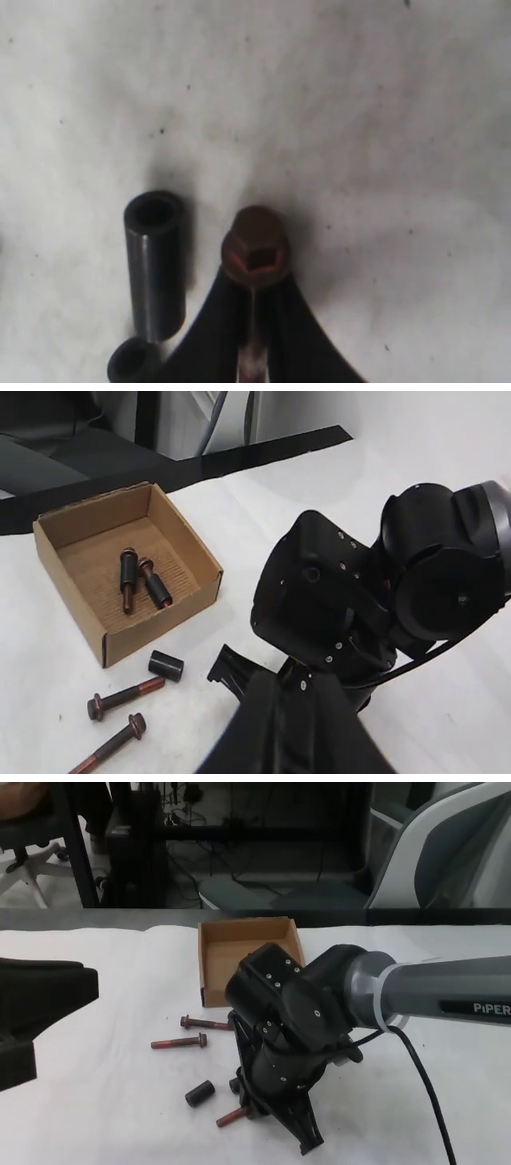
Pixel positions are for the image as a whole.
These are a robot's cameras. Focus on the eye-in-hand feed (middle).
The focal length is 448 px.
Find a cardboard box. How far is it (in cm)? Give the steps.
Pixel: (169, 609)
Endpoints: (62, 598), (188, 523)
Size in the image = √((188 − 62)² + (598 − 523)²) = 147 px
Physical size ≈ 14.8 cm
Distance from the camera = focal length × physical size / size in the image = 448 × 14.8 / 147 = 45.1 cm
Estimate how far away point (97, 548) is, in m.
0.501
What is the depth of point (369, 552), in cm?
30.8
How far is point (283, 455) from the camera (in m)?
0.760
